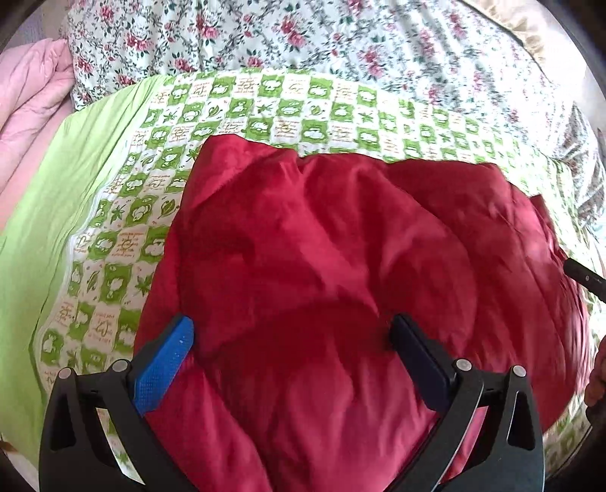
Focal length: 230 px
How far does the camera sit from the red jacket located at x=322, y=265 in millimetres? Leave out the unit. 118
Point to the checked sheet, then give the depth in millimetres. x=125, y=242, 215 mm
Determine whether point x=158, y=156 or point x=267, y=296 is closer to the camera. point x=267, y=296
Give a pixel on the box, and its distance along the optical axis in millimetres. No box in this image
